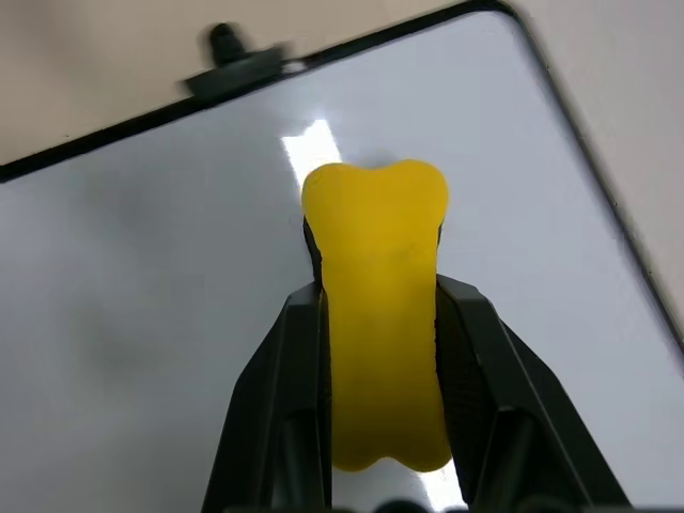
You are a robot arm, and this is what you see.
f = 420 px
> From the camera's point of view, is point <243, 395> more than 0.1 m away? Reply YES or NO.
NO
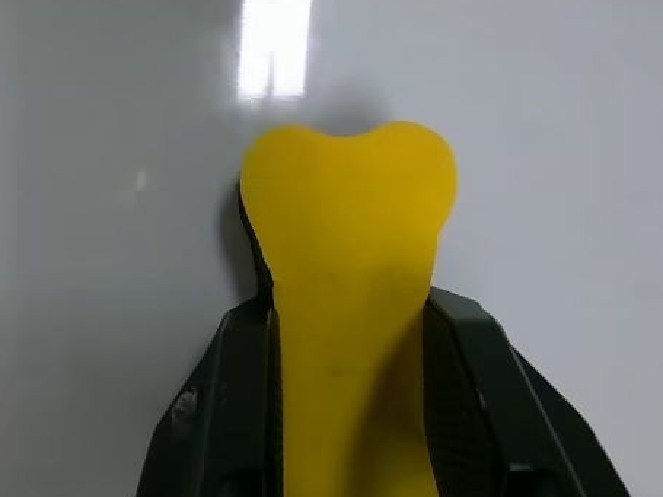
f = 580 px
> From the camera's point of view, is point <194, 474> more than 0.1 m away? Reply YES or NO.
NO
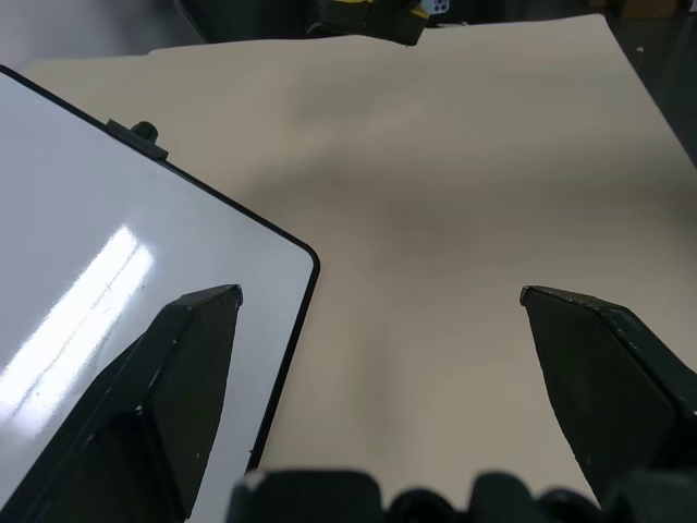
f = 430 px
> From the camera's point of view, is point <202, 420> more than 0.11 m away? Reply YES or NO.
NO
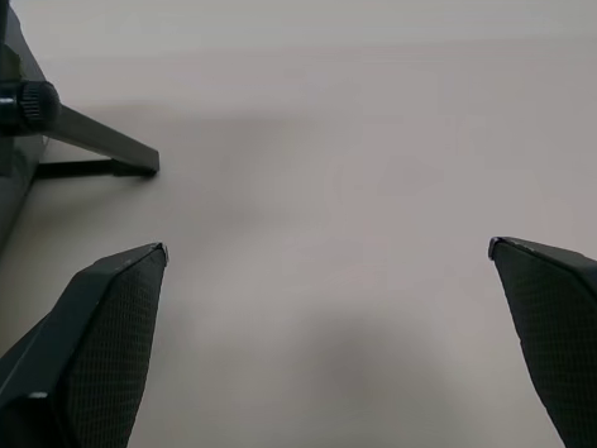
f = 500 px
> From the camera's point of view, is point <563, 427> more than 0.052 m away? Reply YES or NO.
YES
